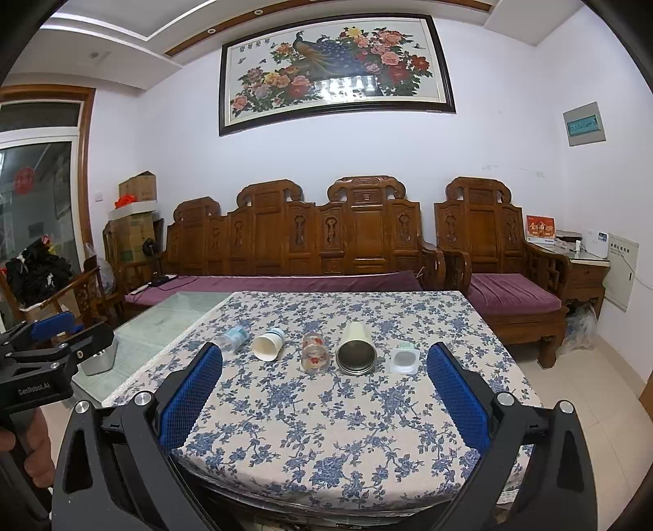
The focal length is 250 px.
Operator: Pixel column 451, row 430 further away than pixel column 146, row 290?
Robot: no
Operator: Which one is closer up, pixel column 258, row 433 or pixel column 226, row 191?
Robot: pixel column 258, row 433
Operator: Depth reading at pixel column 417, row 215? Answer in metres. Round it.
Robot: approx. 1.5 meters
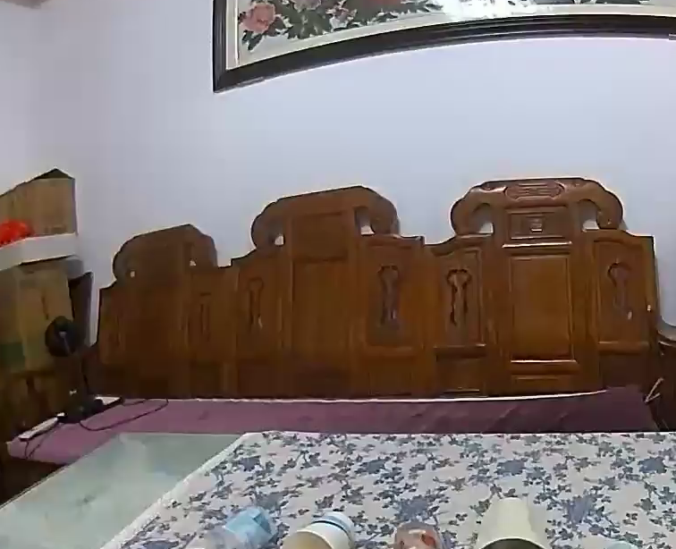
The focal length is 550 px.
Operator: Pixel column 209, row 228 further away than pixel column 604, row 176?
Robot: yes
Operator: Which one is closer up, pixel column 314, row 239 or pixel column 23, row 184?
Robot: pixel column 314, row 239
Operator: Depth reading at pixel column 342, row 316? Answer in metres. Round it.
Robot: approx. 1.8 meters
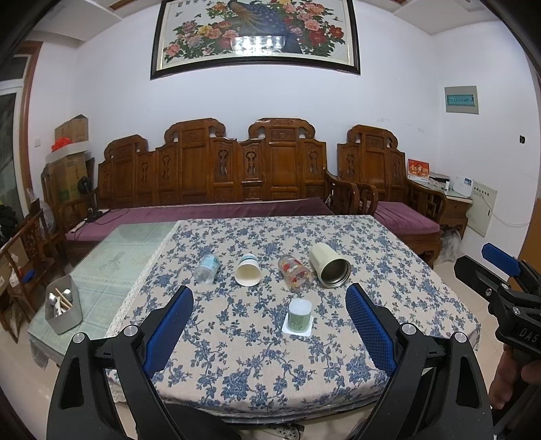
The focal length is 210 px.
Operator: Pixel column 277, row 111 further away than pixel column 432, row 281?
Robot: yes
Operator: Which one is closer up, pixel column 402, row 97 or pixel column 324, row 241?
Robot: pixel column 324, row 241
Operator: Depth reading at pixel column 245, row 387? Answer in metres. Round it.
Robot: approx. 0.3 meters
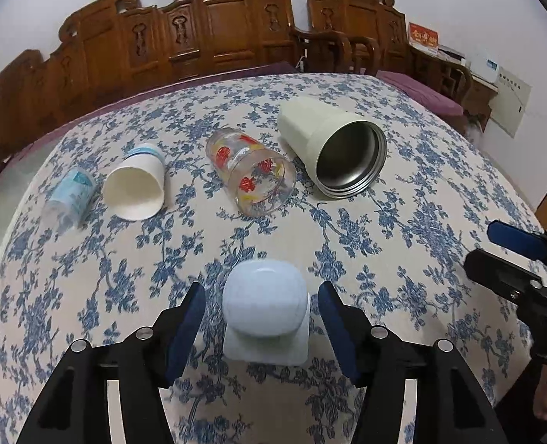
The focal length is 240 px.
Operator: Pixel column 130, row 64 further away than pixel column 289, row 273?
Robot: yes
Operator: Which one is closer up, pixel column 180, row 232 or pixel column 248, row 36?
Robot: pixel column 180, row 232
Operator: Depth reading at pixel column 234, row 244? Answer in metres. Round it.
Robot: approx. 0.2 meters
